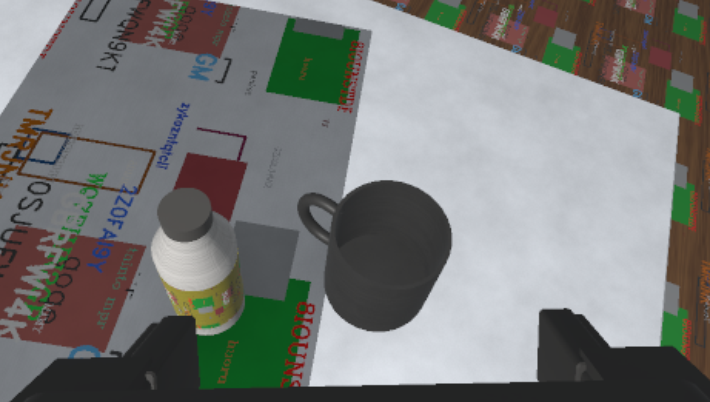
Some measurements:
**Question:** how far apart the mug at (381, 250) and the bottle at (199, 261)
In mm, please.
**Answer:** About 185mm apart.

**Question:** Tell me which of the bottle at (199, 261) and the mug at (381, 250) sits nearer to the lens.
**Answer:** It's the bottle.

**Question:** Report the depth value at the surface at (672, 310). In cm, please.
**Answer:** I'd say 118.1cm.

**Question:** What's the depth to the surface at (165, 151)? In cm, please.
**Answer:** Approximately 53.3cm.

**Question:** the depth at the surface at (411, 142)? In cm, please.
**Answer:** It's roughly 56.8cm from the lens.

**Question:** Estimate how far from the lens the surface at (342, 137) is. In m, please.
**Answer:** Roughly 0.562m from the viewpoint.

